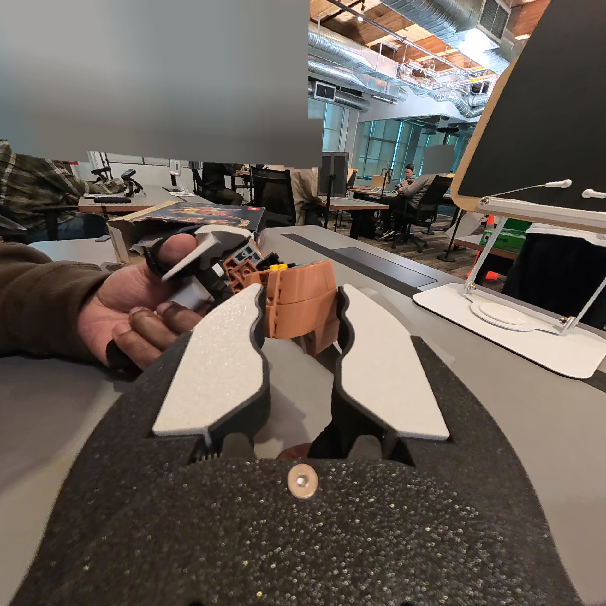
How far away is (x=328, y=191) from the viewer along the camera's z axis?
2007mm

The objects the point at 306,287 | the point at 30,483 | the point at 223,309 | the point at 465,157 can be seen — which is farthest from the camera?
the point at 465,157

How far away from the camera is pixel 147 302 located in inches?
9.00

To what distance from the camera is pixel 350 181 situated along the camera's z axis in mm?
4731

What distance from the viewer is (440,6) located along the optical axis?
8.955ft

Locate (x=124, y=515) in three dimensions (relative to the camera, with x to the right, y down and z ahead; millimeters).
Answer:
(-31, 37, 45)

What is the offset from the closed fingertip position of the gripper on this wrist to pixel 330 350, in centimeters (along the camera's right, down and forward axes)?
(3.3, 6.4, 15.4)

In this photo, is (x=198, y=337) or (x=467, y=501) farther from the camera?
(x=198, y=337)

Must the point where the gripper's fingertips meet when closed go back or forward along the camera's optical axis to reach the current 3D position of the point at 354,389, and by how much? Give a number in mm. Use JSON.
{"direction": "back", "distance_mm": 71}

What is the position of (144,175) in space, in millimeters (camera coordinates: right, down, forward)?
(-3101, -2503, 4971)

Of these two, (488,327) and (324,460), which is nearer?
(324,460)

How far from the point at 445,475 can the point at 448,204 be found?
4.702 meters

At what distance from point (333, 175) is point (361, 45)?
4.730 meters

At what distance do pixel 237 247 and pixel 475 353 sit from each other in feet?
1.017

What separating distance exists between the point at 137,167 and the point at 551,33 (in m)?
6.281

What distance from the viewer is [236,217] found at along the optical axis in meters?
0.573

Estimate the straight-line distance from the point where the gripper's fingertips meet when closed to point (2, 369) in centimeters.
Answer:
30.2

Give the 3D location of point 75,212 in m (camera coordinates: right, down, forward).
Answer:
(-1.446, -0.575, 1.617)

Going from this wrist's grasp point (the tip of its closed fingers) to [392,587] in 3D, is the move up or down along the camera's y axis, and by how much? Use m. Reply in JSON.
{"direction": "down", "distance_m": 0.051}

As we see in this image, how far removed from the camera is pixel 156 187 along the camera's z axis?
2.334 m

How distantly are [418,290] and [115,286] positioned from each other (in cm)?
45.6

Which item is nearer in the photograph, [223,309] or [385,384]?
[385,384]

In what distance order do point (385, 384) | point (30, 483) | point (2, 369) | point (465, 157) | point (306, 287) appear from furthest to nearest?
point (465, 157)
point (2, 369)
point (30, 483)
point (306, 287)
point (385, 384)

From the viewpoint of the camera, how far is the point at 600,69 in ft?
1.067

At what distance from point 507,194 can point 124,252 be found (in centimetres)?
64.7

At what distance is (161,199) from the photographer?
5.810ft

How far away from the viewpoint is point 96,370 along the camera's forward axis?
0.243 m
